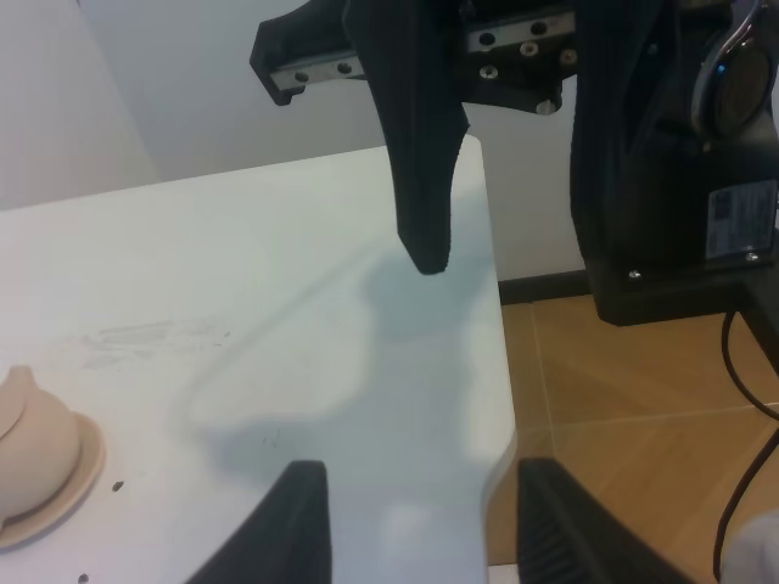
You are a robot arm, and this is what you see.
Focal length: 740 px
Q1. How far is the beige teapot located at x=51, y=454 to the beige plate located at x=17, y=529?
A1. 0.043m

